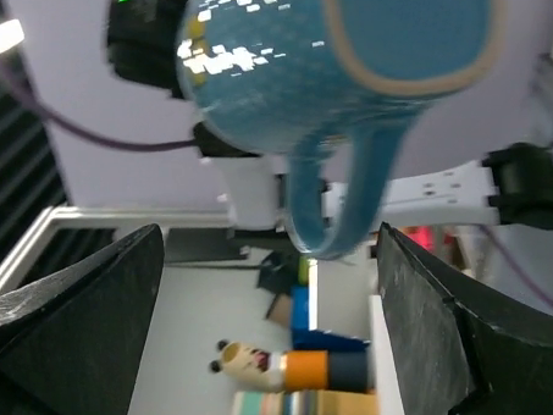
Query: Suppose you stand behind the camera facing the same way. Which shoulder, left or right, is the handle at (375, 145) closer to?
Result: right
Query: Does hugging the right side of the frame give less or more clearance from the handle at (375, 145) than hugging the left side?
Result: less
